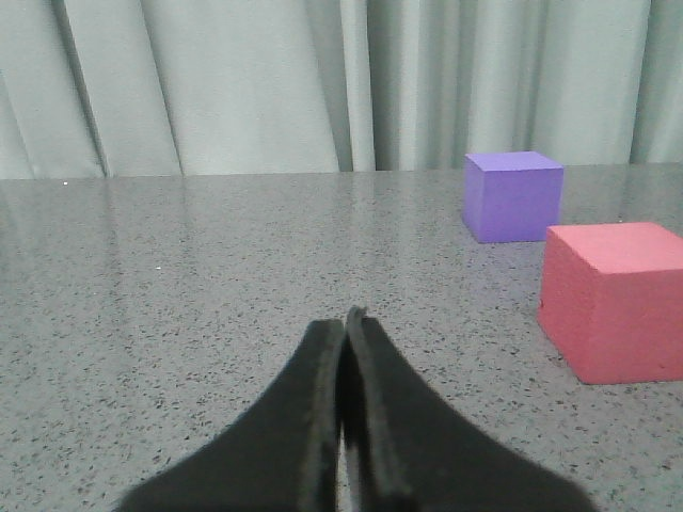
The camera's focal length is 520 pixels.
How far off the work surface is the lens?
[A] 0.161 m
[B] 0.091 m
[A]
